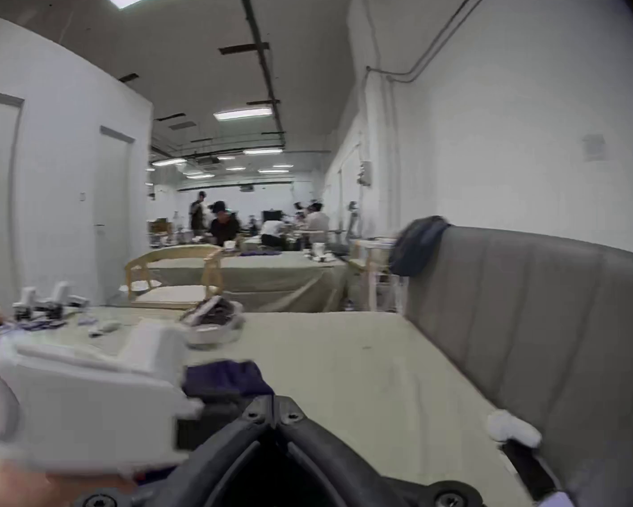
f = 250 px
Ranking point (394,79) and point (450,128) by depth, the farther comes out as point (394,79).
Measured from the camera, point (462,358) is 23 in away.
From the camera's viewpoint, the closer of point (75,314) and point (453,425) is point (453,425).
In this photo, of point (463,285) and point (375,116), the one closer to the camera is point (463,285).
